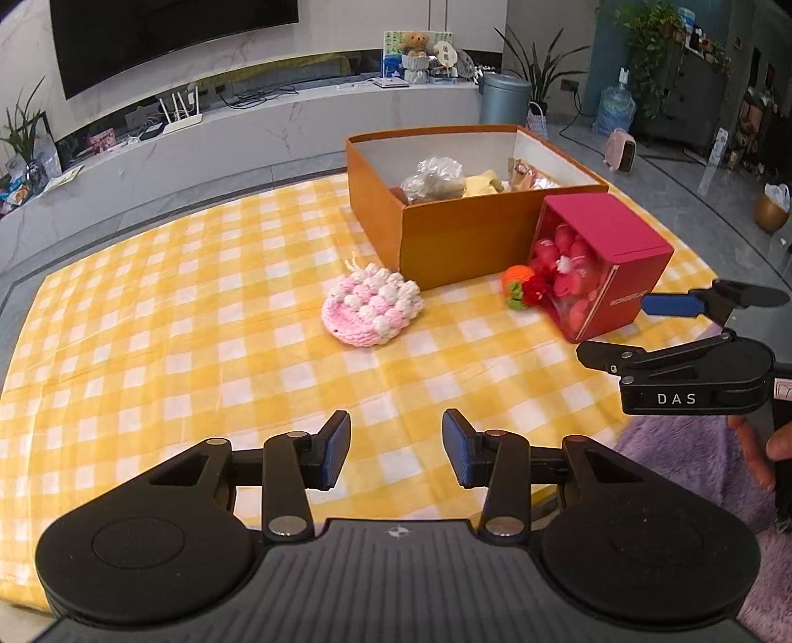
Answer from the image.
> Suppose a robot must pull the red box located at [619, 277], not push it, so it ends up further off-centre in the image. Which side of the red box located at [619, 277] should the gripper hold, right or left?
right
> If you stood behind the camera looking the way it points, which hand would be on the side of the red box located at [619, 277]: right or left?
right
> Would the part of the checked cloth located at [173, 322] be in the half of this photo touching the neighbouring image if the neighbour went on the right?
no
